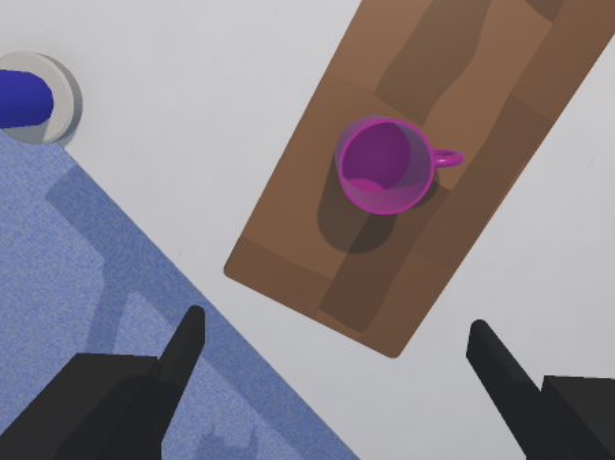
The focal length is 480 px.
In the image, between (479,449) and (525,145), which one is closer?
(525,145)

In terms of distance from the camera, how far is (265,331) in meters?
0.567

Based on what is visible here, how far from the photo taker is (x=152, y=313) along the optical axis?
136.4 cm

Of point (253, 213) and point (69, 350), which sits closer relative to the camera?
point (253, 213)

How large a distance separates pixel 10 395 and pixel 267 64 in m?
1.450

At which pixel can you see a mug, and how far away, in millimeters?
(387, 164), 507 millimeters

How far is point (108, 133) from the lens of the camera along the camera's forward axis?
51.0 cm

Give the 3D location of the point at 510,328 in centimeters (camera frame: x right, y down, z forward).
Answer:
(23.9, 11.6, 55.9)

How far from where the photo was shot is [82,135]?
0.512 metres

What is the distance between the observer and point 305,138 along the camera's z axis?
1.658 ft

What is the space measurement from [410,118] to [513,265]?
0.205 m

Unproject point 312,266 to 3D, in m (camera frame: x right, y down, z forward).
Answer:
(0.005, 0.042, 0.542)

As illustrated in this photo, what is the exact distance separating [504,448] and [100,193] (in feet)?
3.651

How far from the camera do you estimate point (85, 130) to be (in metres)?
0.510

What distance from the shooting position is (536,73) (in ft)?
1.586

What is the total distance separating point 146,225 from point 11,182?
961 mm

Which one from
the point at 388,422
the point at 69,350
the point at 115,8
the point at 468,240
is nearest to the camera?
the point at 115,8

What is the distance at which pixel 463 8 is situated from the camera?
47.0cm
